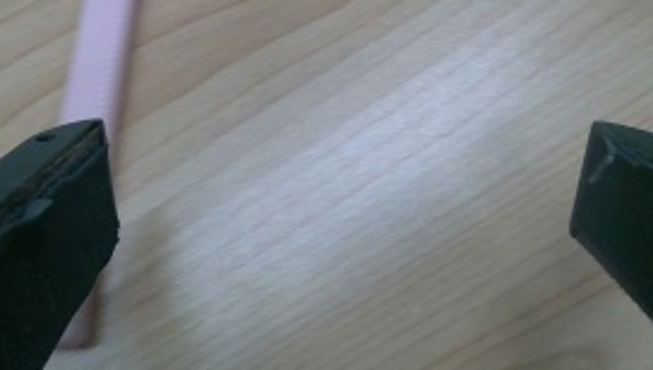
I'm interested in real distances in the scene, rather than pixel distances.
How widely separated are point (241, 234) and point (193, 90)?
38 mm

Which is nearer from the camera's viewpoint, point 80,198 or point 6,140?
point 80,198

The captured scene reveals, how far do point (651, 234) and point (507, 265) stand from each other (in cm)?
4.0

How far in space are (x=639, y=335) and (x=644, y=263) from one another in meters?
0.043

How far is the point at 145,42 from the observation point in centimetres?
12.8

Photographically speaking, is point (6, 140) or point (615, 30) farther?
point (615, 30)

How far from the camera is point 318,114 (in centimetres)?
12.4

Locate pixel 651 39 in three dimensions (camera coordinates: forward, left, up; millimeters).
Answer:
(139, -87, 39)

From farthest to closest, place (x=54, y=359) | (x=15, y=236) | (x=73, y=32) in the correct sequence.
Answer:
(x=73, y=32)
(x=54, y=359)
(x=15, y=236)

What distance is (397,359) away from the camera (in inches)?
4.19

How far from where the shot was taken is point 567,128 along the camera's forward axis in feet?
0.419

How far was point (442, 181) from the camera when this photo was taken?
12.1 cm

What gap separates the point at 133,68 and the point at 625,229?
10.9 centimetres

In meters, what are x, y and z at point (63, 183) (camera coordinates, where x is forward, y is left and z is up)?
(0.075, 0.039, 0.000)

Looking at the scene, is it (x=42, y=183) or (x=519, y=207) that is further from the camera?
(x=519, y=207)

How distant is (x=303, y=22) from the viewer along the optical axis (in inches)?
5.26

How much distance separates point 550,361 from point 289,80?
84mm

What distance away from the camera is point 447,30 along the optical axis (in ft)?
0.446

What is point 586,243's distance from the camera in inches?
3.60

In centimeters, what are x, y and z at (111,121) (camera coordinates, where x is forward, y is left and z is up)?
(11.8, 5.0, 1.5)

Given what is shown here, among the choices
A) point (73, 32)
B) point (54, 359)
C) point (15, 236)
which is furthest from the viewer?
point (73, 32)

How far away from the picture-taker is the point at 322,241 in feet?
0.373

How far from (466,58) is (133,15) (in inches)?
3.40
